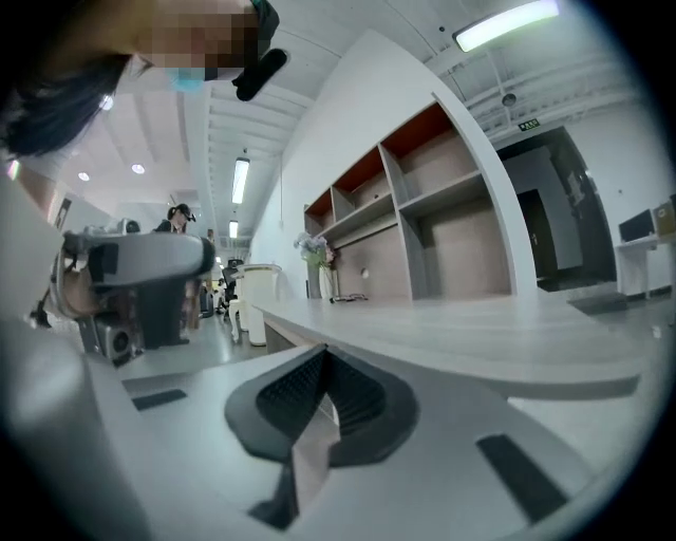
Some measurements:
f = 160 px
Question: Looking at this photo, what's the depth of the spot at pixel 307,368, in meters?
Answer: 0.087 m

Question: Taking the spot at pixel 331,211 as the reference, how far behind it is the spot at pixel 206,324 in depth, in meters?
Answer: 1.207 m

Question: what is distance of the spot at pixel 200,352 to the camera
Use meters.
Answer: 1.063 m

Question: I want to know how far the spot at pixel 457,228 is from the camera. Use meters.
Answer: 0.400 m

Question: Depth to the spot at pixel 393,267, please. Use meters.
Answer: 0.605 m

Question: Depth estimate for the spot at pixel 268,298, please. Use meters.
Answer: 1.410 m

